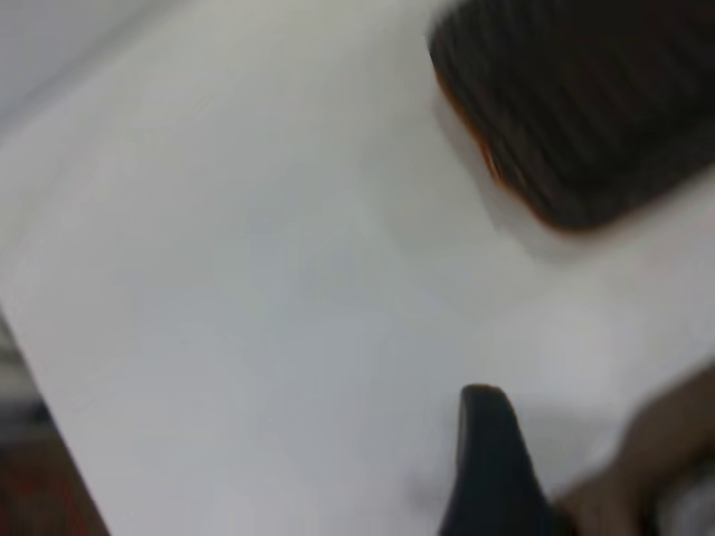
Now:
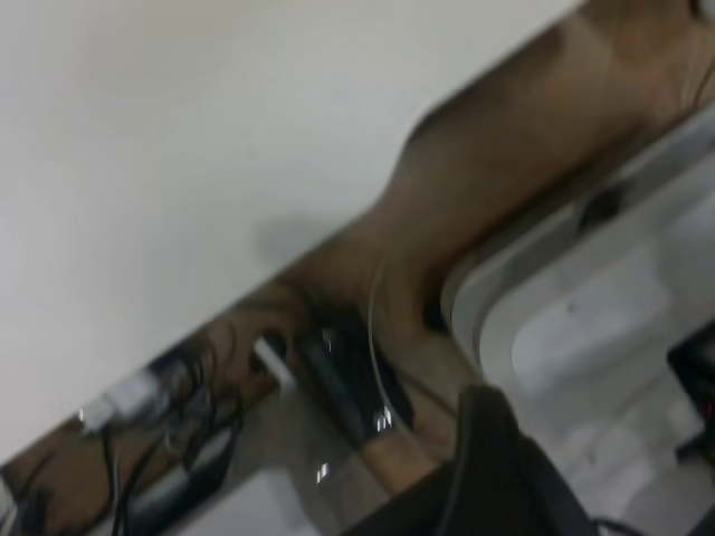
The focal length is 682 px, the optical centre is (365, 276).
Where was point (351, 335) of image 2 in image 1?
out of view
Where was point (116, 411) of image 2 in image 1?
out of view
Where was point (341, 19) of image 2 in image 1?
[576, 349]
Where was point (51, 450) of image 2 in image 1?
out of view
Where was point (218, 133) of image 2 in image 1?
hidden
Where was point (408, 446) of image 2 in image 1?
out of view
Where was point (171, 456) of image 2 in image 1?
out of view
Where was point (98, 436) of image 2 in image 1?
out of view
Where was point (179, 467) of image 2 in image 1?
out of view
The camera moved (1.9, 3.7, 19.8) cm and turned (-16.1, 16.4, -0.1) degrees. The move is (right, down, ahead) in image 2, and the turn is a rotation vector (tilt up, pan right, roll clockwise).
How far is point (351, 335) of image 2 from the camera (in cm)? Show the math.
Same point in image 1: out of view, so can't triangulate
Depth by eye ≈ 131.4 cm
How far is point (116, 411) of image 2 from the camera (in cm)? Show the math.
Same point in image 1: out of view, so can't triangulate
Depth by eye ≈ 124.5 cm
